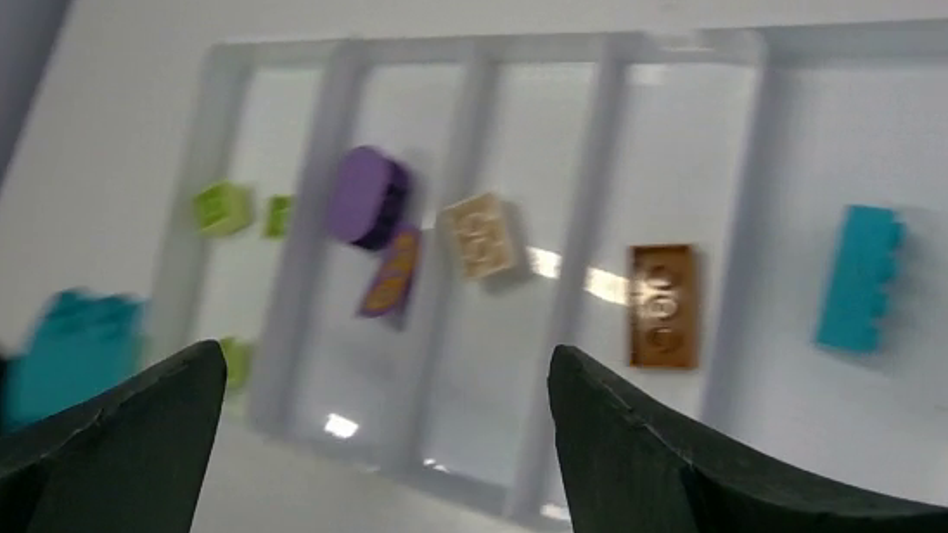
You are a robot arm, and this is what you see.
If the image is rotated 180 degrees, which side of the purple round block at (372, 182) does the small teal brick at (853, 307) end up on: right or left?
1) left 2) right
1)
If the camera fired its flash, would the purple round block at (372, 182) catch less of that light than the small teal brick at (853, 307)?
1) no 2) yes
2)
To move the small teal brick at (853, 307) onto the spot of the purple round block at (372, 182) by the shortest path, which way does it go in the image, left or right?
1) left 2) right
1)
